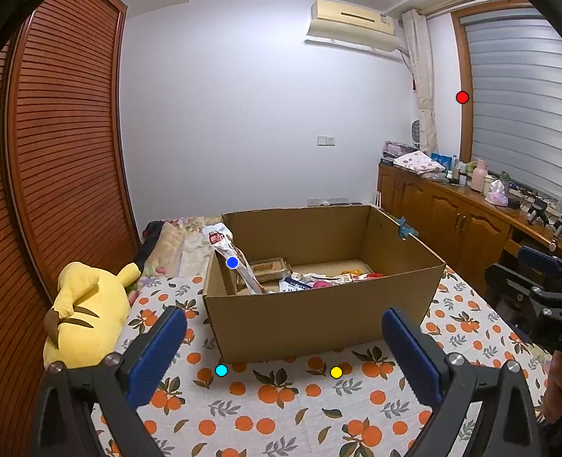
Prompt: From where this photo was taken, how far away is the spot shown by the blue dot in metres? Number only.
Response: 0.331

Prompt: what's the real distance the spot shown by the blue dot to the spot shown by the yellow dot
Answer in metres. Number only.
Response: 0.208

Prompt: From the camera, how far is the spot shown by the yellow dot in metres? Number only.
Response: 0.255

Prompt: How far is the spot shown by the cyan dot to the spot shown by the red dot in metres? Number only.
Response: 2.283

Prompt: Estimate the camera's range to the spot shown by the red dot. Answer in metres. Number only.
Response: 1.303

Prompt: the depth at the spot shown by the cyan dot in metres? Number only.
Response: 0.261

